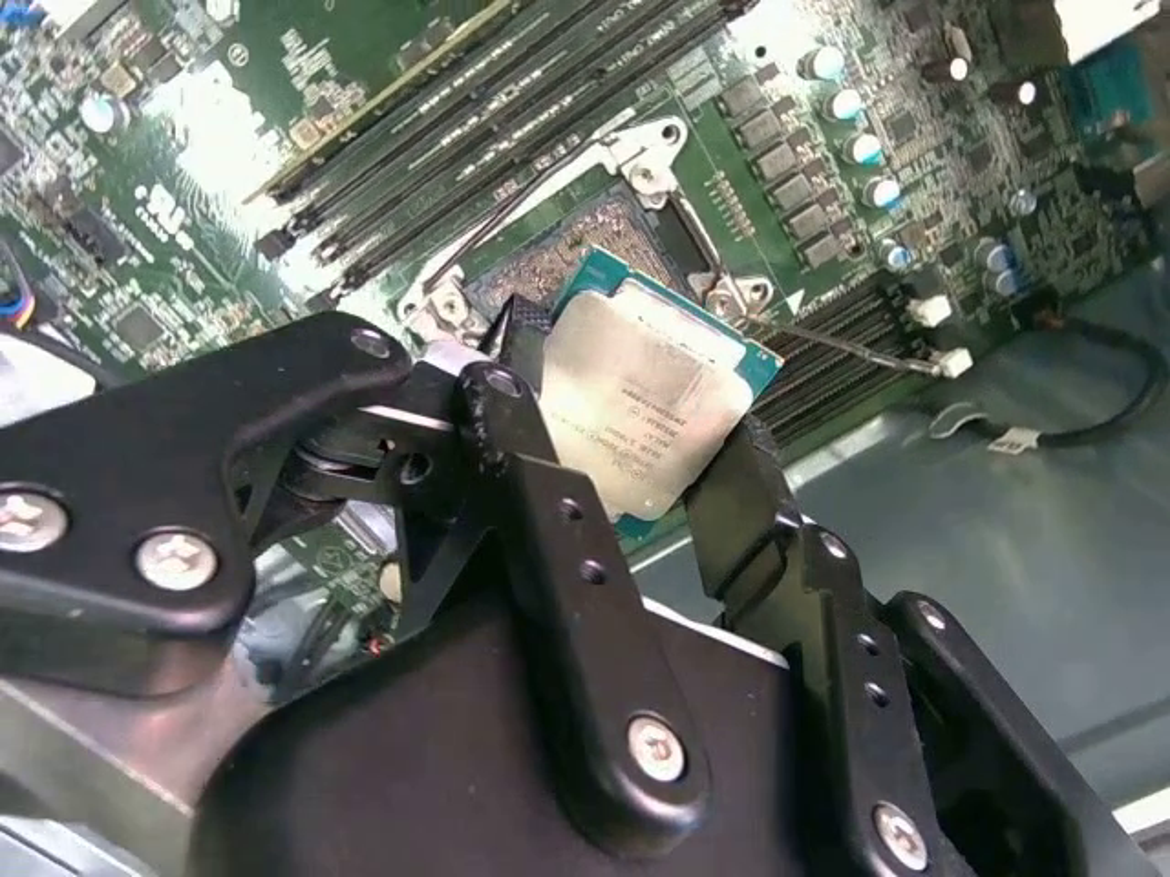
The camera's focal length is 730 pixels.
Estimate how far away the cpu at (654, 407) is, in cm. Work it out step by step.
Real size: about 4.5 cm
Edge pixels: (547, 322), (714, 456)
Size in pixels = sqrt((714 - 547)^2 + (456 - 322)^2) = 214 px
Distance from the camera = focal length * real size / size in pixels = 730 * 4.5 / 214 = 15.4 cm
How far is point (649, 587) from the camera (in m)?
0.259
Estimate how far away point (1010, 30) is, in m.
0.199
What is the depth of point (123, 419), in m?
0.073
